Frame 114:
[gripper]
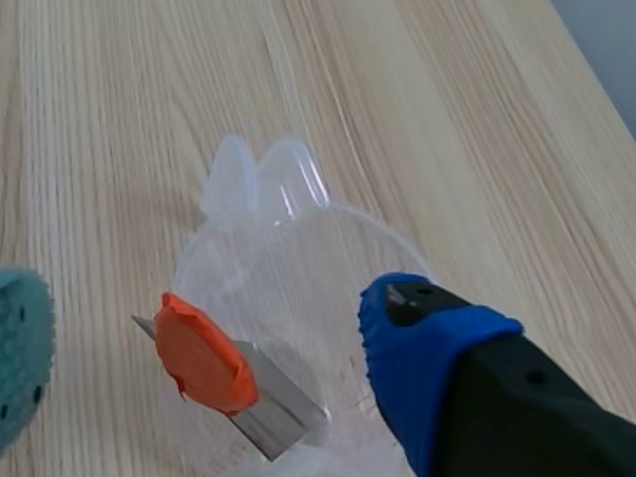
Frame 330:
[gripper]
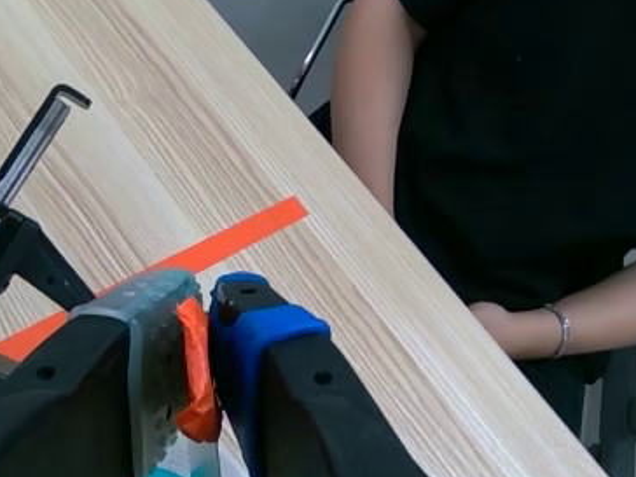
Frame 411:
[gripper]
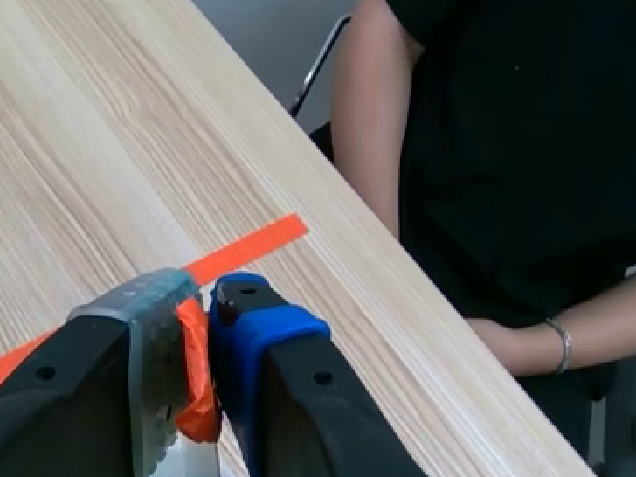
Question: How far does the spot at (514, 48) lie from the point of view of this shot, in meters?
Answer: 0.637 m

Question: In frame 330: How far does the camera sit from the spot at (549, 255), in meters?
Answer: 0.702 m

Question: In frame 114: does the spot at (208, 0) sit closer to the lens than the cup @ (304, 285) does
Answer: no

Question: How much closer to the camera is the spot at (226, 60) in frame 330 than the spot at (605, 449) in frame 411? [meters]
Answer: 0.758 m

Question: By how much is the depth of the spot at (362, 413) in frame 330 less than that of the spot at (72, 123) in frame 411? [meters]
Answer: 0.429 m

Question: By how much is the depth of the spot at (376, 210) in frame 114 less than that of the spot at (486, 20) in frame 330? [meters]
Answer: 0.284 m

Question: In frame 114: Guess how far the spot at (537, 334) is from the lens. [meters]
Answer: 0.353 m

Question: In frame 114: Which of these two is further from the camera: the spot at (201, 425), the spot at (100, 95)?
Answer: the spot at (100, 95)

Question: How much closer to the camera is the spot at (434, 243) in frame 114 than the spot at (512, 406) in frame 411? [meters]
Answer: 0.151 m

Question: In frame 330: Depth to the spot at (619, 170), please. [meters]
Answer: 0.638 m

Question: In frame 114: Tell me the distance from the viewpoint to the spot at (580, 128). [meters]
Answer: 0.469 m

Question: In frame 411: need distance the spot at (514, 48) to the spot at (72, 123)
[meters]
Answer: 0.392 m

